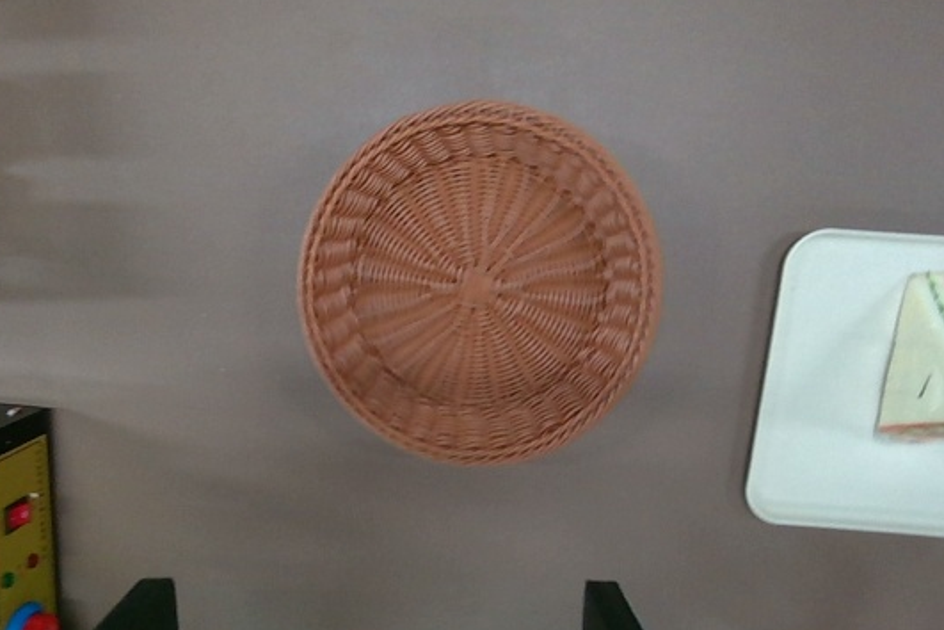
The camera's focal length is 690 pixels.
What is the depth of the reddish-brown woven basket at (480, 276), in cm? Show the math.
Actual size ≈ 28.9 cm
Edges: (480, 102), (480, 461)
Size in the image = 461 - 102 = 359 px
Distance from the camera = focal length * actual size / size in the image = 690 * 28.9 / 359 = 55.5 cm
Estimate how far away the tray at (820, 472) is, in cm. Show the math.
Actual size ≈ 26.6 cm
Edges: (872, 529), (890, 234)
Size in the image = sqrt((890 - 872)^2 + (529 - 234)^2) = 296 px
Distance from the camera = focal length * actual size / size in the image = 690 * 26.6 / 296 = 62.0 cm
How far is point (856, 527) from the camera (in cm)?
63.2
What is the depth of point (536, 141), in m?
0.540
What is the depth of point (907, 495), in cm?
62.4
